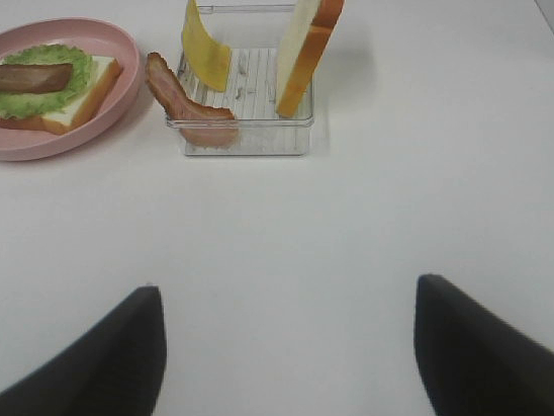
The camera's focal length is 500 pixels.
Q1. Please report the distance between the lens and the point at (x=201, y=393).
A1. ~34.4 cm

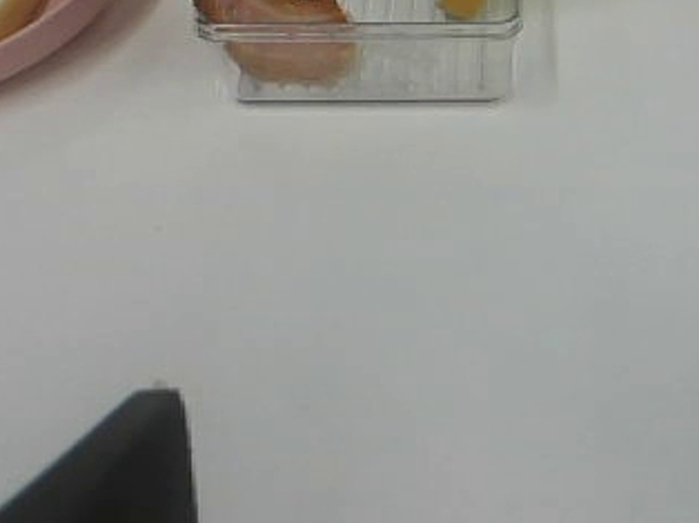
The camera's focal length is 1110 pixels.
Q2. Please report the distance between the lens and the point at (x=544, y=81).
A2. ~46.7 cm

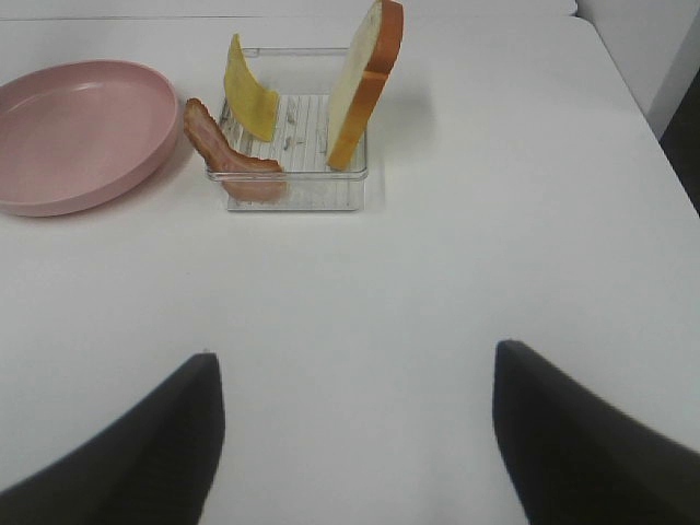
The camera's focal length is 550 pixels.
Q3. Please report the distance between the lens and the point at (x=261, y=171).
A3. ~46.6 cm

